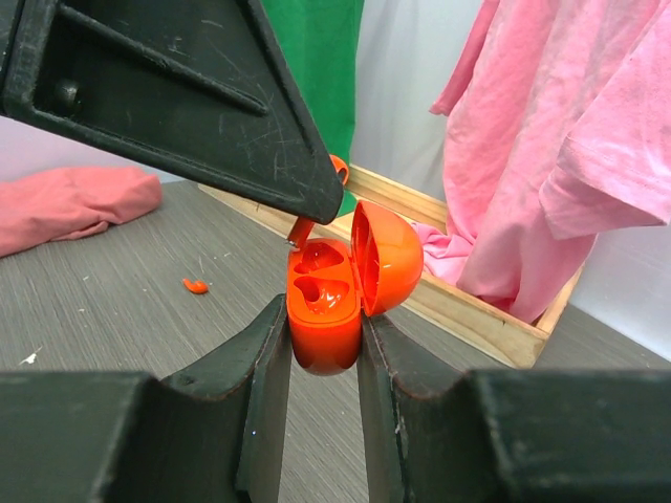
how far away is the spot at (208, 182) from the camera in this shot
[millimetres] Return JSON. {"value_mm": 104}
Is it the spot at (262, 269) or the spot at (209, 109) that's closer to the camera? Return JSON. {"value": "spot at (209, 109)"}
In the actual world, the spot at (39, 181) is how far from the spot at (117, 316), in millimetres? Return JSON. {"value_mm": 300}
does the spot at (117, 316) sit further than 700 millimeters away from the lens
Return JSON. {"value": false}
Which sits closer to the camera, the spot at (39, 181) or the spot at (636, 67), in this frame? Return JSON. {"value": "spot at (636, 67)"}
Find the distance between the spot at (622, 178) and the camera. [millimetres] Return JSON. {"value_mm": 268}
